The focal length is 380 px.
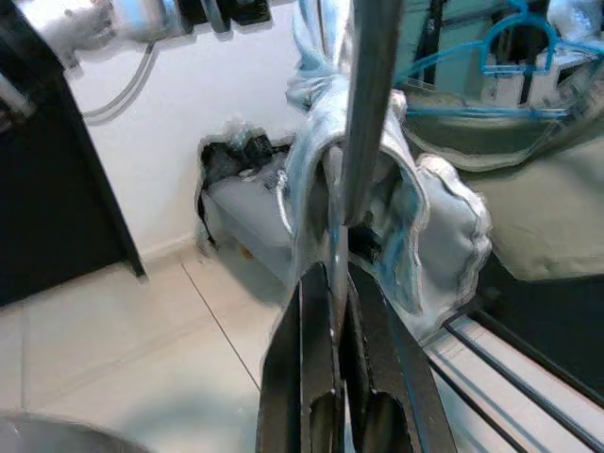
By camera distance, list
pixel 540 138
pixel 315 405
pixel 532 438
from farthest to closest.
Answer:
pixel 532 438 > pixel 540 138 > pixel 315 405

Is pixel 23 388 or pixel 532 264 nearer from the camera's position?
pixel 532 264

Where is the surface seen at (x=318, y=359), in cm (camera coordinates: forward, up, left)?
(6.8, -2.5, -0.3)

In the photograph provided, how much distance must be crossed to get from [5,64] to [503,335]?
1120 mm

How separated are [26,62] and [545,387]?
110.4cm

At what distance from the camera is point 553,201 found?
50.3cm

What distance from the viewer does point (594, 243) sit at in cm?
49.9

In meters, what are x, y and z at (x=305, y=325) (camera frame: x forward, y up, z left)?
(0.074, -0.021, -0.001)

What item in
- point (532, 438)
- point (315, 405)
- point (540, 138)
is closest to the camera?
point (315, 405)

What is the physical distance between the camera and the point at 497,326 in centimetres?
100.3

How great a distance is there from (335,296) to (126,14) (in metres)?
0.300

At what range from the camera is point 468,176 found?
53.3 centimetres

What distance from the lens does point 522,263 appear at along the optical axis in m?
0.542

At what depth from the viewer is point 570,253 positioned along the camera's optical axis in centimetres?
51.0

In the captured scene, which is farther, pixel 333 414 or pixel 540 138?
pixel 540 138

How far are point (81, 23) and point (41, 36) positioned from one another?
0.029 metres

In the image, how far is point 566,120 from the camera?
1.553ft

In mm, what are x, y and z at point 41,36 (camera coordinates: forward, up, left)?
(275, 133, 190)

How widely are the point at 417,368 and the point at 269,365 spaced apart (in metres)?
0.027

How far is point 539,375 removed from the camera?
902 millimetres

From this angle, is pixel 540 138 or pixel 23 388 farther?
pixel 23 388

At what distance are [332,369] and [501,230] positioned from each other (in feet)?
1.820

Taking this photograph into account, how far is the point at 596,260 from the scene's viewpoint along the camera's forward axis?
49.5 centimetres
